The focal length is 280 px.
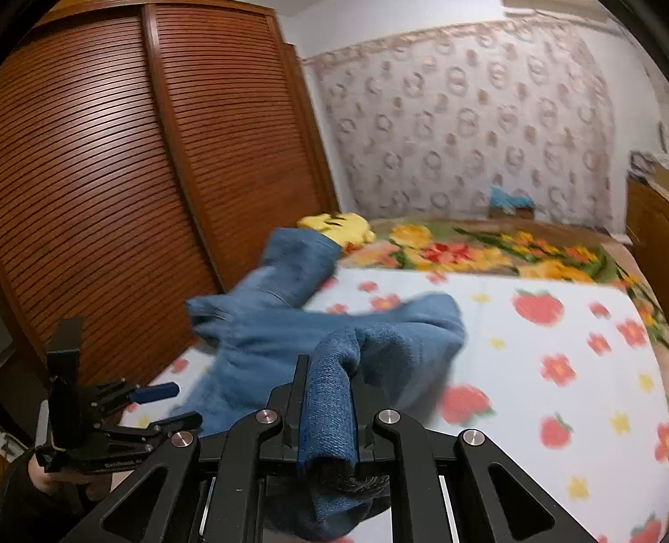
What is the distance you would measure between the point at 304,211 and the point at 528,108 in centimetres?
167.4

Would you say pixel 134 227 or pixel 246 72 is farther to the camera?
pixel 246 72

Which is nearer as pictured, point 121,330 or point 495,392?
point 495,392

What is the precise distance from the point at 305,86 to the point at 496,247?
1226mm

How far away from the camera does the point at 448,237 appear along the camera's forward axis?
1.274 m

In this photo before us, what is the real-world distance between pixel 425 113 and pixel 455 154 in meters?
0.366

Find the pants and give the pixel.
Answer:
(328,404)

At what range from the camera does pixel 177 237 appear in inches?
31.10

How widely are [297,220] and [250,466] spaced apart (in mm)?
1228

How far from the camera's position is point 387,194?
7.367ft

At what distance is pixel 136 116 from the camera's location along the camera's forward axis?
619 millimetres

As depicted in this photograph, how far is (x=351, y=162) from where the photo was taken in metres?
2.263

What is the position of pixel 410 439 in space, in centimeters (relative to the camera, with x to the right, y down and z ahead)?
(2.1, 4.6, 6.6)

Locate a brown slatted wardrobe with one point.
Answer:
(127, 166)

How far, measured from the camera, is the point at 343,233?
48.78 inches

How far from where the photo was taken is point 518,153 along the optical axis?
153.2cm

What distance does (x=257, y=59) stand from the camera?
989mm

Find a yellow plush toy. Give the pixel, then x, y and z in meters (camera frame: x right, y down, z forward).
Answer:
[338, 224], at (0.017, -0.221, 1.323)

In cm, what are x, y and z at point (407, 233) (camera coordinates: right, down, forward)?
(36.6, -19.1, 137.9)

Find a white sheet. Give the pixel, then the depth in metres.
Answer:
[529,345], 0.261 metres

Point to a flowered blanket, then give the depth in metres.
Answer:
(485,252), 1.083 metres

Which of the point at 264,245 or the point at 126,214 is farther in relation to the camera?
the point at 264,245
